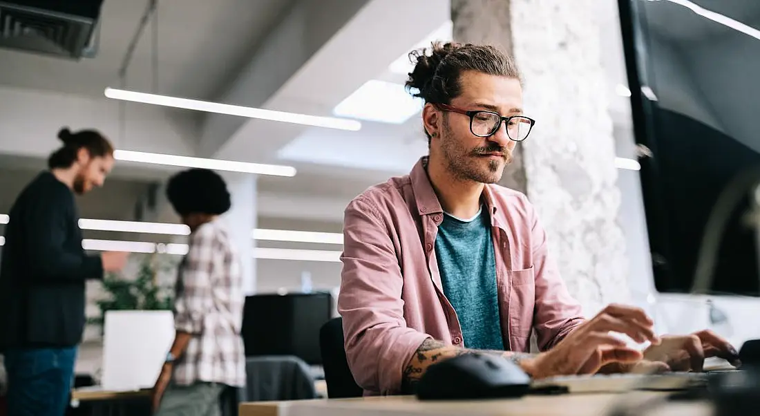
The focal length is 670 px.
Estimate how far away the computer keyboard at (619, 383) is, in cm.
60.6
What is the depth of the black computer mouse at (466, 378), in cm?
55.0
